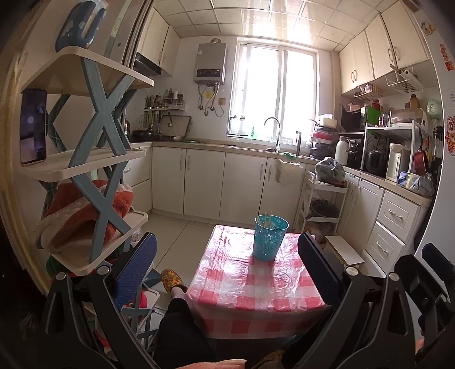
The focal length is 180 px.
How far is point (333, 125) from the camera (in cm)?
157.9
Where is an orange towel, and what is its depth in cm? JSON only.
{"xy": [82, 210], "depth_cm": 22.0}
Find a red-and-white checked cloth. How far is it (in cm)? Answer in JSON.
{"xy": [250, 287], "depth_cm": 50.0}
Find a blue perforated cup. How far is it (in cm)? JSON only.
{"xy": [269, 240], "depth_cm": 61.4}
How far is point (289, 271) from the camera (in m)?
0.58
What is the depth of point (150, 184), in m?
1.69
